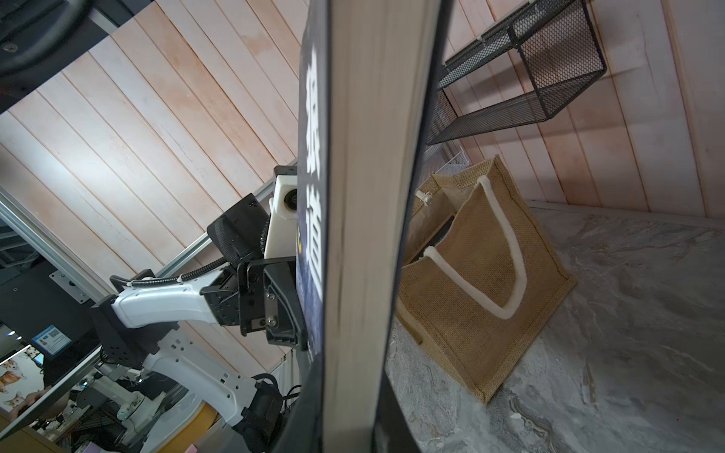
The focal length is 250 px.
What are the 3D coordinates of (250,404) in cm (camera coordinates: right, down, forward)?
(-17.8, 30.8, 46.1)

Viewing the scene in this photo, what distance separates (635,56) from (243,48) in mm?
798

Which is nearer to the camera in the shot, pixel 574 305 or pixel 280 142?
pixel 574 305

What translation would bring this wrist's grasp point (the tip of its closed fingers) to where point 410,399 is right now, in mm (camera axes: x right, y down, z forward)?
(110, 243, 358)

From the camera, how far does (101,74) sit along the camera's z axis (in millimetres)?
631

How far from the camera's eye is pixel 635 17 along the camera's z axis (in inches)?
13.55

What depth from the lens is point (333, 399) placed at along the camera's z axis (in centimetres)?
5.4

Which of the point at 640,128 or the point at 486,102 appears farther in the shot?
the point at 486,102

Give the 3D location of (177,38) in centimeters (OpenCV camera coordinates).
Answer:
(-44.2, -44.6, 65.5)

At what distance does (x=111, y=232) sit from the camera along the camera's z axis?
26.72 inches

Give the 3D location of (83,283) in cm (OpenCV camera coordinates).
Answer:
(-70.5, 15.0, 67.4)

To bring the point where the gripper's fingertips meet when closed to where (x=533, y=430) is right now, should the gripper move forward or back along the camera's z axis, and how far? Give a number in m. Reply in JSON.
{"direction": "forward", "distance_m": 0.223}

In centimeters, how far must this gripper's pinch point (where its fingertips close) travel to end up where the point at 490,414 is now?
39.0

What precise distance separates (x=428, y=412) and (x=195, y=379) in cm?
39.4

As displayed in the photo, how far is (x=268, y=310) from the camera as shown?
0.217m

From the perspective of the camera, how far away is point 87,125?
0.638 metres

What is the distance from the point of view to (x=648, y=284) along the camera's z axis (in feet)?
1.162

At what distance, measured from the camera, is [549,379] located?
347mm

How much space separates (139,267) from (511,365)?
0.890m

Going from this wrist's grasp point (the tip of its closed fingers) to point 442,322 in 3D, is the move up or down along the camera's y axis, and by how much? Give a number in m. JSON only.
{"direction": "down", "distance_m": 0.080}

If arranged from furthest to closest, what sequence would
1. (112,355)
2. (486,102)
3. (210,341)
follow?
(210,341)
(486,102)
(112,355)

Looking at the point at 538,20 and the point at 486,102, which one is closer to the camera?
the point at 538,20

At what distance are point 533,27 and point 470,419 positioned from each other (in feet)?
1.655

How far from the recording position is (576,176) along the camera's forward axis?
53.5 centimetres

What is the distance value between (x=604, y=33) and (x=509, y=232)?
0.324m

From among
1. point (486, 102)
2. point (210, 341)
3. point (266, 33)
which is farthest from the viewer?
point (210, 341)

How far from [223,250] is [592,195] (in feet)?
2.281
